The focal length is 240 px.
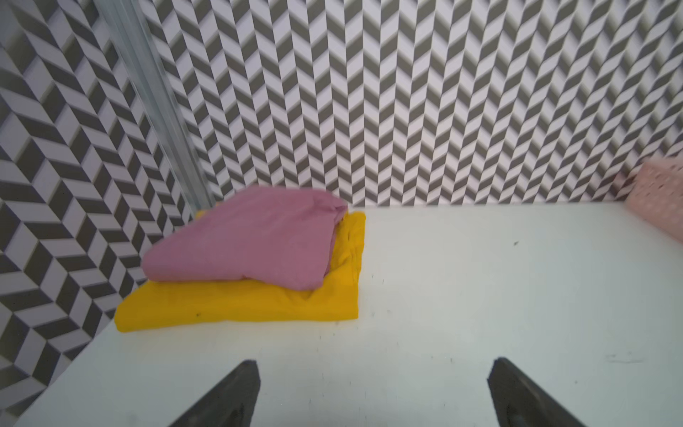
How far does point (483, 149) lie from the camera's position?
16.80 inches

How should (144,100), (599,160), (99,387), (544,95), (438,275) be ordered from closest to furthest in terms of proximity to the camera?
(99,387)
(438,275)
(144,100)
(544,95)
(599,160)

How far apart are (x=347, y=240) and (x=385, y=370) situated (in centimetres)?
15.7

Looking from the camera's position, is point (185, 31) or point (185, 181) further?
point (185, 181)

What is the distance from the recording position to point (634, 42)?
34.7 cm

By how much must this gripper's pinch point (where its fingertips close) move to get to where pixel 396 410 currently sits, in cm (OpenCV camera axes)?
(3.3, 8.6, 9.1)

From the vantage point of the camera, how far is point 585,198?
472 mm

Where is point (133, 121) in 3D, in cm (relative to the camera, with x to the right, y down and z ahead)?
(-30.6, -13.2, 33.1)

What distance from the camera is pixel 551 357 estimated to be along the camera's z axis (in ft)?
0.715

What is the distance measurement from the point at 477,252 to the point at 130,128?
1.658ft

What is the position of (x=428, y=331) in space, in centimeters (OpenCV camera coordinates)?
(7.4, 10.1, 24.1)

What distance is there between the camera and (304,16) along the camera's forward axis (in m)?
0.326

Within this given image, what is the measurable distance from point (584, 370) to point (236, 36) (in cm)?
53.4

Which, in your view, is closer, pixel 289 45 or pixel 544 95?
pixel 289 45

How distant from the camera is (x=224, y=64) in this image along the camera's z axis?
354 mm

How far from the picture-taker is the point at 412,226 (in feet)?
1.272

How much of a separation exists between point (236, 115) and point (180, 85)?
84 millimetres

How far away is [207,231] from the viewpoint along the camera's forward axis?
27.8 cm

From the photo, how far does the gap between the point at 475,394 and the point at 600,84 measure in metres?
0.478

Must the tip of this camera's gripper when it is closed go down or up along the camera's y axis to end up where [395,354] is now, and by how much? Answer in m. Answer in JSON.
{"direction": "down", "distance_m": 0.063}

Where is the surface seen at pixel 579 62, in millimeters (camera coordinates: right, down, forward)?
(339, -228, 360)

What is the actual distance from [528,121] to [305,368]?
48.0cm

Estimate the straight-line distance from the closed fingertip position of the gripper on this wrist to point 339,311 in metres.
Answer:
0.153

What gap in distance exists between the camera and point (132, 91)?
329mm

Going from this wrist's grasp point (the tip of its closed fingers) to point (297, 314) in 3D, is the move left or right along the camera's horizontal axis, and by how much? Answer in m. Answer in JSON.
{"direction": "left", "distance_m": 0.057}

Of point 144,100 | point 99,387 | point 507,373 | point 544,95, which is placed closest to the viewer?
point 507,373

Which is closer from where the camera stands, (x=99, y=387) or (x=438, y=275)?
(x=99, y=387)
